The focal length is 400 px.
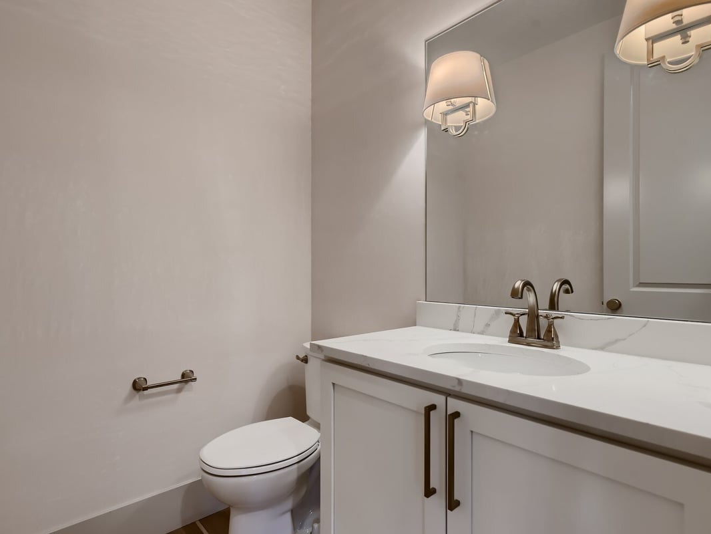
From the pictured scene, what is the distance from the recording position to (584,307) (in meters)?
1.15

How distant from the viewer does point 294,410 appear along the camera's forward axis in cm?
209

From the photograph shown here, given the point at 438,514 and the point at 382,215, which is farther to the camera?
the point at 382,215

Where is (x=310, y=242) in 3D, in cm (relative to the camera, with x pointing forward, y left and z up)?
(214, 24, 13)

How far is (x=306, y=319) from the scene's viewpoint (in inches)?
83.8

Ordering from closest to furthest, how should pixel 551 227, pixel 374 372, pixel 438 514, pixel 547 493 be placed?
pixel 547 493 < pixel 438 514 < pixel 374 372 < pixel 551 227

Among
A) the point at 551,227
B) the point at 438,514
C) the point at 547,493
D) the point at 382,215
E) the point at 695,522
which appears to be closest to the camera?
the point at 695,522

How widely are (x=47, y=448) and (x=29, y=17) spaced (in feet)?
4.88

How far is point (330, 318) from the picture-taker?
2.02 metres

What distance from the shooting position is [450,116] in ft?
4.87

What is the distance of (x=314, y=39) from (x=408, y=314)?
1.54 metres

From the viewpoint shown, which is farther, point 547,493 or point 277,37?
point 277,37

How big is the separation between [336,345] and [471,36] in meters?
1.17

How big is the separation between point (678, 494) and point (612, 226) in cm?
73

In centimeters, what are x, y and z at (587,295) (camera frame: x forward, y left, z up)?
(115, -65, -8)

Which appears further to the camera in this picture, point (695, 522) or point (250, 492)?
point (250, 492)

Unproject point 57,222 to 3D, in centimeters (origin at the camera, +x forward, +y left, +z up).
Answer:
(140, 105, 16)

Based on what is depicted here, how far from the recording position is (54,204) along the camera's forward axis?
139 cm

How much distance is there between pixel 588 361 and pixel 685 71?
74cm

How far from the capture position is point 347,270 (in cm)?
192

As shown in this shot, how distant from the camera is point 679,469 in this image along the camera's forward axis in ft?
1.82

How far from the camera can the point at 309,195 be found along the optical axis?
2.13m

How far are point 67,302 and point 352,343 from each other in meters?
1.06
